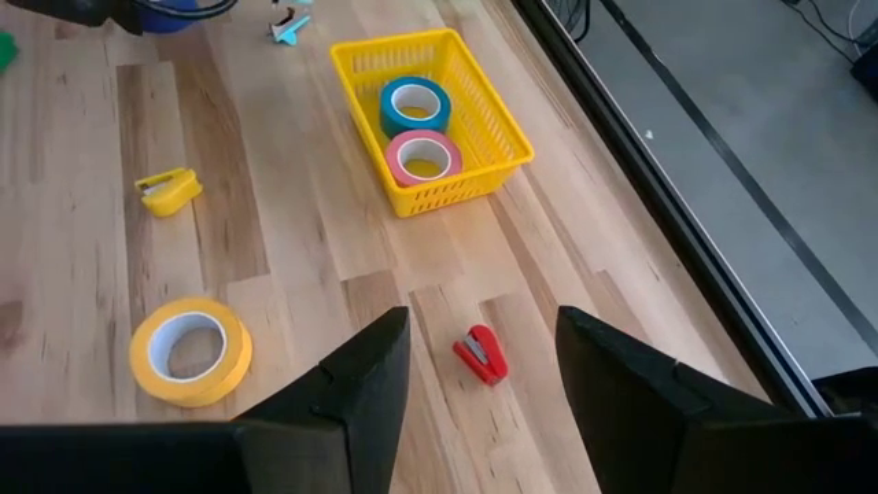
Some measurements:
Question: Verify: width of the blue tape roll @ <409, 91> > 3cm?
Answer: yep

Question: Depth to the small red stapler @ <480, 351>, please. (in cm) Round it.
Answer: 30cm

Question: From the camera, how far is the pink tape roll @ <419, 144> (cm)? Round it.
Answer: 36cm

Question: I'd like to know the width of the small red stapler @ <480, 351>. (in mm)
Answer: 24mm

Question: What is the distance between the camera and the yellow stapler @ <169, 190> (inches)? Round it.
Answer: 12in

